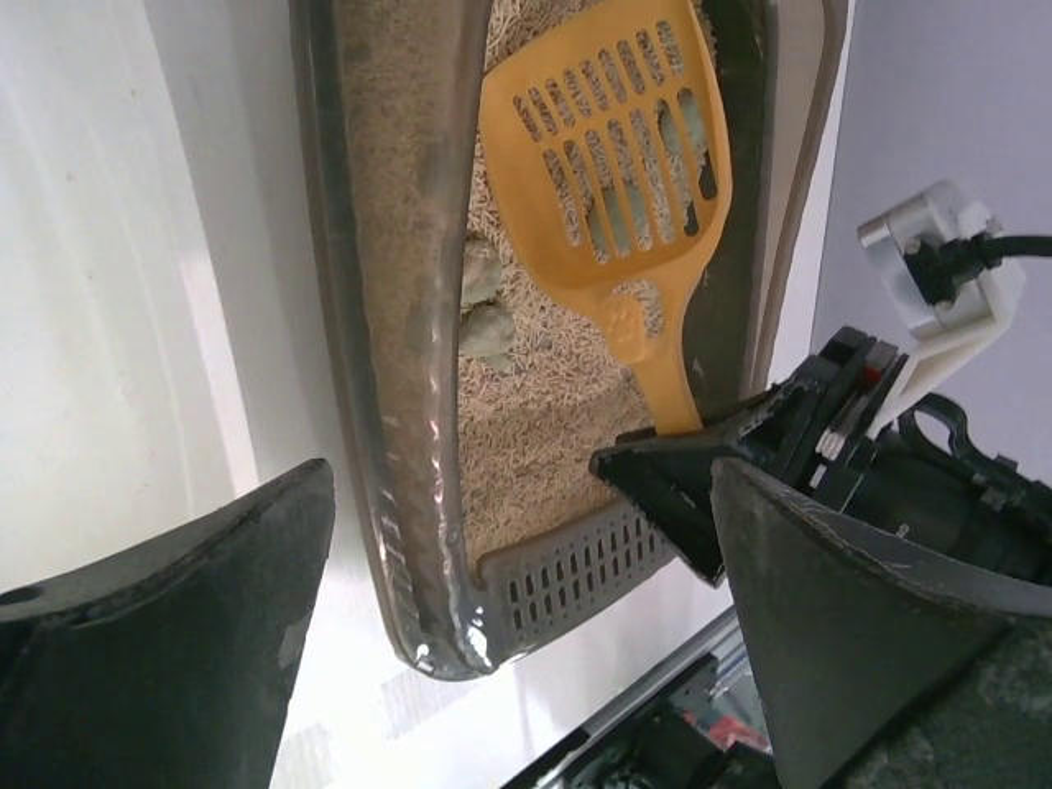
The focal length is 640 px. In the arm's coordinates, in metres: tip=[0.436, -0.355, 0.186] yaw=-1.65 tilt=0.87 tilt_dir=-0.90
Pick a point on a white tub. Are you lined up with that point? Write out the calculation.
White tub: at (99, 296)
Spot straight below the gripper: (269, 345)
Error right in the picture ≈ -0.058 m
Error up in the picture ≈ 0.030 m
Picture right, in the arm's axes = (cos(yaw), sin(yaw)) = (cos(-1.65), sin(-1.65)) = (-0.079, -0.997)
Picture up, in the arm's axes = (-sin(yaw), cos(yaw)) = (0.997, -0.079)
Move = error right × picture right + error up × picture up = -0.058 × (-0.079, -0.997) + 0.030 × (0.997, -0.079) = (0.034, 0.055) m
Target = tip + move = (0.436, -0.355) + (0.034, 0.055) = (0.470, -0.300) m
Distance to move = √(0.034² + 0.055²) = 0.065 m
Lined up (within 0.02 m)? 0.065 ≥ 0.02, so no
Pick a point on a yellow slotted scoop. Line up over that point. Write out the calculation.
Yellow slotted scoop: at (609, 148)
Spot straight below the gripper: (269, 345)
Error right in the picture ≈ 0.120 m
Error up in the picture ≈ 0.077 m
Picture right, in the arm's axes = (cos(yaw), sin(yaw)) = (cos(-1.65), sin(-1.65)) = (-0.079, -0.997)
Picture up, in the arm's axes = (-sin(yaw), cos(yaw)) = (0.997, -0.079)
Move = error right × picture right + error up × picture up = 0.120 × (-0.079, -0.997) + 0.077 × (0.997, -0.079) = (0.067, -0.126) m
Target = tip + move = (0.436, -0.355) + (0.067, -0.126) = (0.503, -0.481) m
Distance to move = √(0.067² + (-0.126)²) = 0.143 m
Already lined up (within 0.02 m)? 0.143 ≥ 0.02, so no
